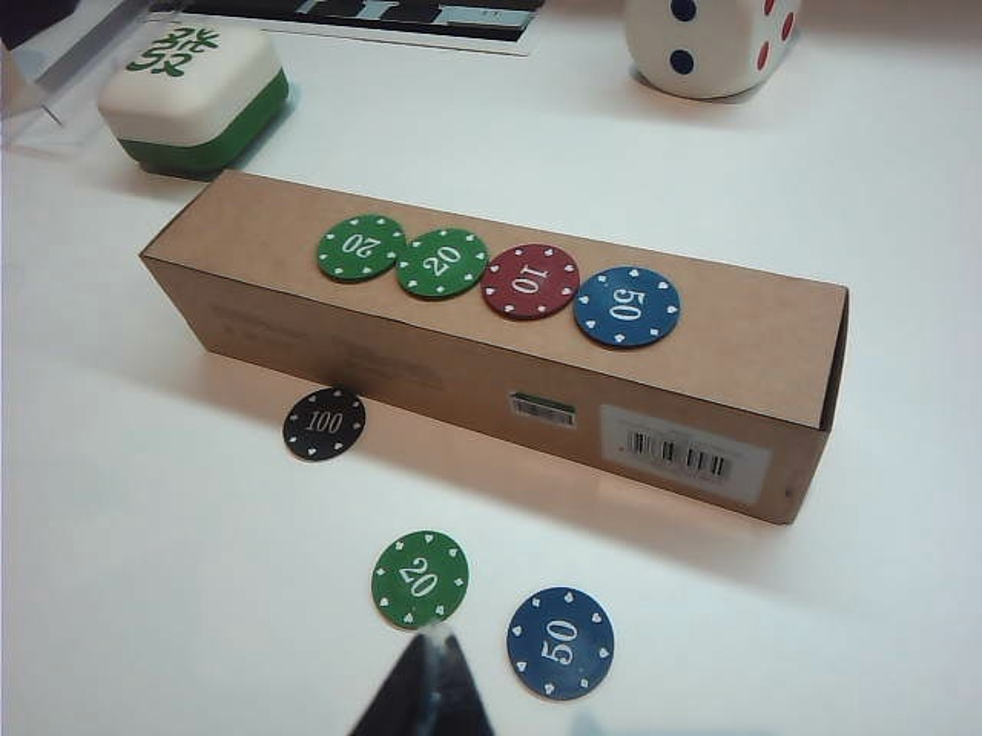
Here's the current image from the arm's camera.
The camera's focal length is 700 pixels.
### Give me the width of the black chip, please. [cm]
~4.0 cm

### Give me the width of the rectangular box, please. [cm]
~9.0 cm

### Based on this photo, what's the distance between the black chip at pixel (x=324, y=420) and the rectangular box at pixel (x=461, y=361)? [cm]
~9.0 cm

